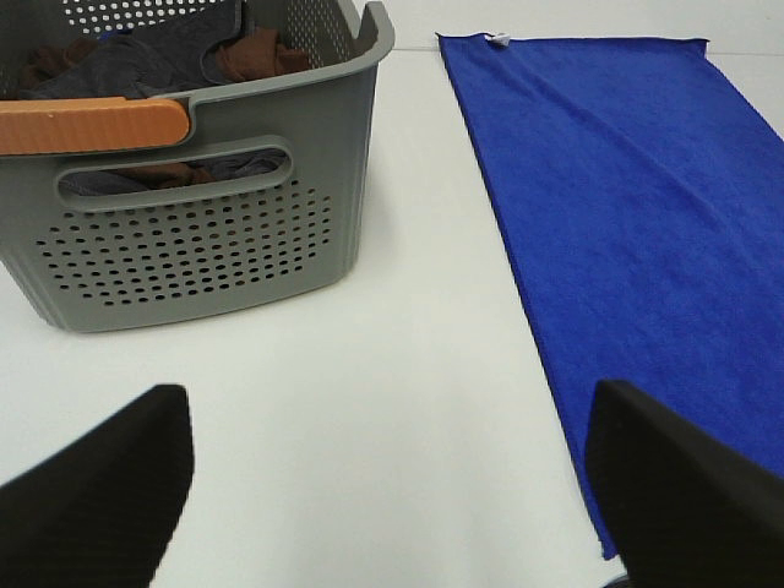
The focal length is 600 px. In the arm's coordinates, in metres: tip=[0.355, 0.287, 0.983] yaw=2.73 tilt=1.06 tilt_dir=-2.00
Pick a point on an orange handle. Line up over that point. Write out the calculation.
Orange handle: pixel (92, 124)
Going straight down, the gripper lands: below the image
Offset right in the image ≈ -0.132 m
Offset up in the image ≈ 0.176 m
Image right, in the arm's axes = (cos(yaw), sin(yaw)) = (cos(2.73), sin(2.73)) = (-0.916, 0.400)
Image up, in the arm's axes = (-sin(yaw), cos(yaw)) = (-0.400, -0.916)
Move = offset right · image right + offset up · image up = -0.132 · (-0.916, 0.400) + 0.176 · (-0.400, -0.916) = (0.051, -0.214) m
New position = tip + move = (0.355, 0.287) + (0.051, -0.214) = (0.406, 0.073) m
Length of the move = √(0.051² + (-0.214)²) = 0.220 m
Lined up before the move (within 0.02 m)? 0.220 ≥ 0.02, so no
